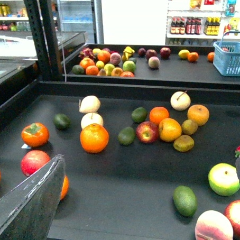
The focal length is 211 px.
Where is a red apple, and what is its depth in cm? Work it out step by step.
Location: (147, 131)
Edge pixels: (136, 132), (158, 132)
Span in the image = 158 - 136 = 22 px
Physical span: about 8.1 cm
Distance from the camera = focal length * physical span / span in the image = 211 * 8.1 / 22 = 77.7 cm
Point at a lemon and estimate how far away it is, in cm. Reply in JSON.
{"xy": [169, 129], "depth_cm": 75.3}
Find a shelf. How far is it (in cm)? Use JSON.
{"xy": [121, 198], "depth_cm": 58.0}
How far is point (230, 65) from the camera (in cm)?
127.8
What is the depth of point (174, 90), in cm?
102.0
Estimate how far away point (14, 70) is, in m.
1.085
